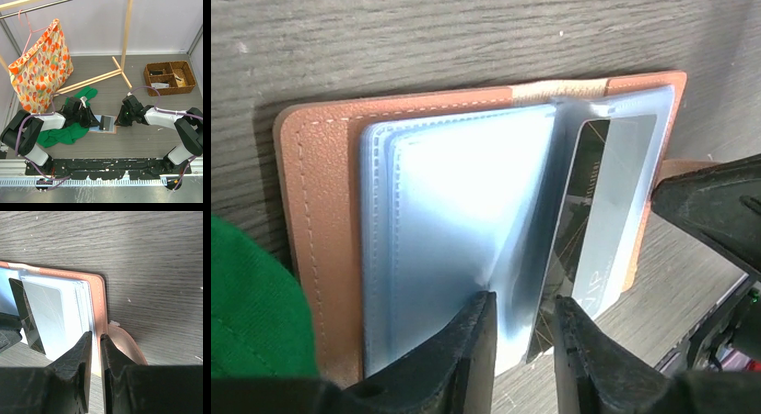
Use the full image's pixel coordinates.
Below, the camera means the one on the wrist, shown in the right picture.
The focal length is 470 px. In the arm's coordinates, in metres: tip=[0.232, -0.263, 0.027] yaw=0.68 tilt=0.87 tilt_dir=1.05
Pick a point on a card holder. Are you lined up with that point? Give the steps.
Card holder: at (316, 218)
Spot straight below the gripper: (503, 289)
Offset right in the image ≈ -0.051 m
Offset up in the image ≈ 0.047 m
Image right, in the arm's axes = (cos(yaw), sin(yaw)) = (cos(0.68), sin(0.68)) = (0.778, 0.629)
Image up, in the arm's axes = (-sin(yaw), cos(yaw)) = (-0.629, 0.778)
Move = offset right · image right + offset up · image up = -0.051 · (0.778, 0.629) + 0.047 · (-0.629, 0.778) = (-0.069, 0.004) m
Target = tip + move = (0.232, -0.263) + (-0.069, 0.004) = (0.163, -0.259) m
Length of the move = √((-0.069)² + 0.004²) = 0.069 m
Lined up (within 0.02 m)? 0.069 ≥ 0.02, so no
